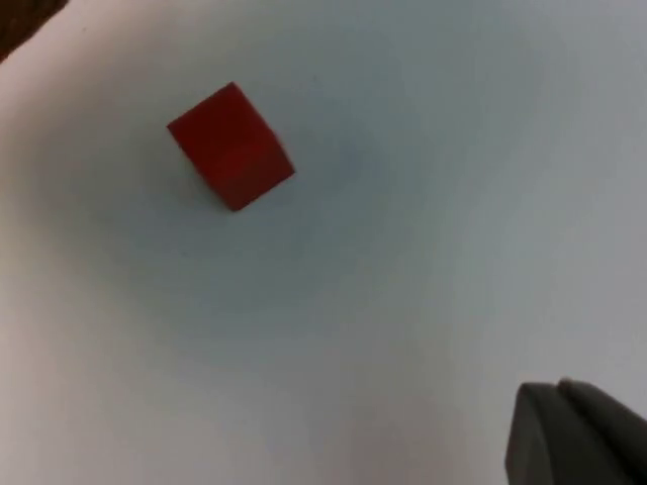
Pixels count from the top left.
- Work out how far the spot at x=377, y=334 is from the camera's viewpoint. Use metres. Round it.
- 0.36m.
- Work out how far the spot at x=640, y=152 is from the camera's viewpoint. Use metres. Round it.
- 0.36m.
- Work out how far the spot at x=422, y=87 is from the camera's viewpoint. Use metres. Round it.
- 0.39m.
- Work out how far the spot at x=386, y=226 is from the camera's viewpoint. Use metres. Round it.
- 0.37m.
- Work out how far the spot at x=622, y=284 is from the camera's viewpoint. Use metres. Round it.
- 0.34m.
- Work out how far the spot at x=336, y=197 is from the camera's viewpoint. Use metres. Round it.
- 0.38m.
